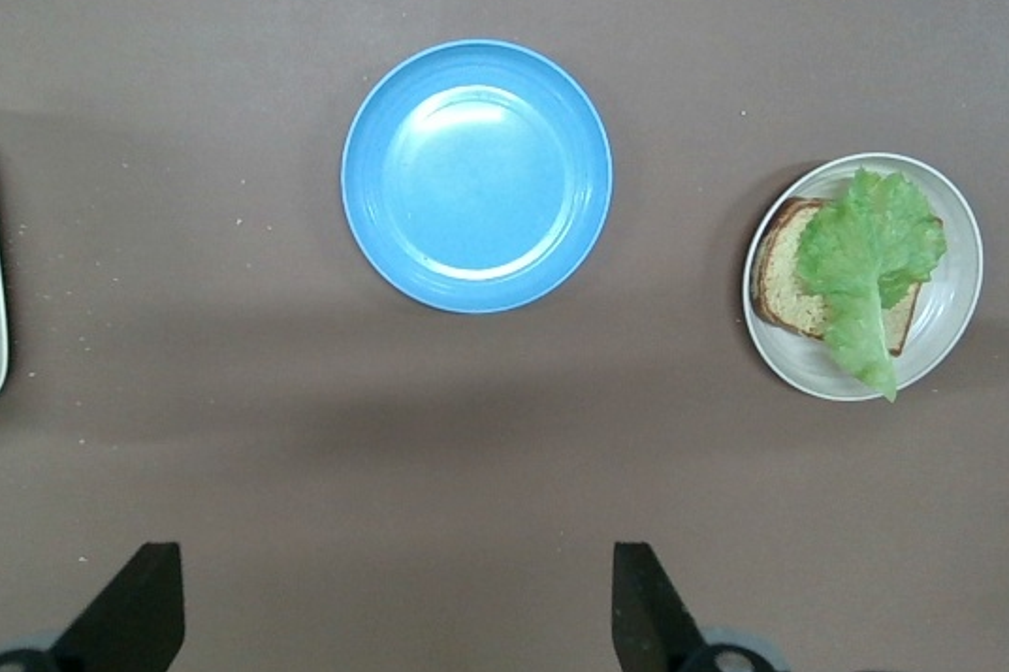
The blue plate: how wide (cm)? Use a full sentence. The blue plate measures 19.9 cm across.
